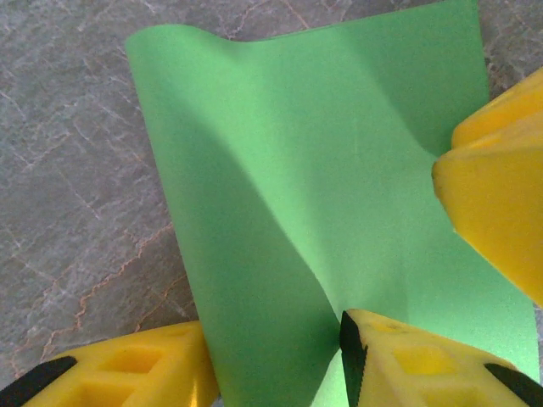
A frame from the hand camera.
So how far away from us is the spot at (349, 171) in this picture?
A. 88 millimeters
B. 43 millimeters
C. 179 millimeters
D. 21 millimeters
A.

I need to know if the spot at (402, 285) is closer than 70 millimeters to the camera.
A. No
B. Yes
A.

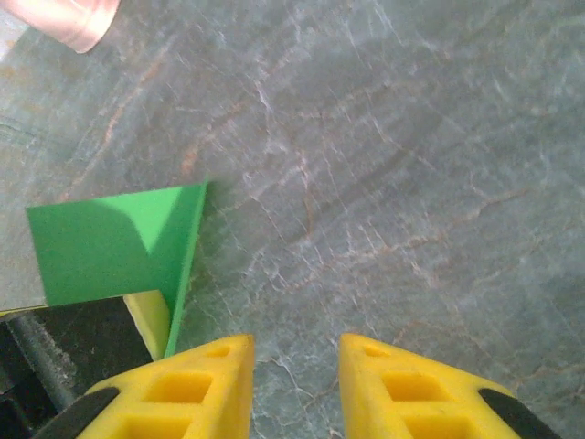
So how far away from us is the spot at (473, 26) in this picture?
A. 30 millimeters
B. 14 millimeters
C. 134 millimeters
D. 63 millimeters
C.

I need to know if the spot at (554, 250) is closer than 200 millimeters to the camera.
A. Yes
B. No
A.

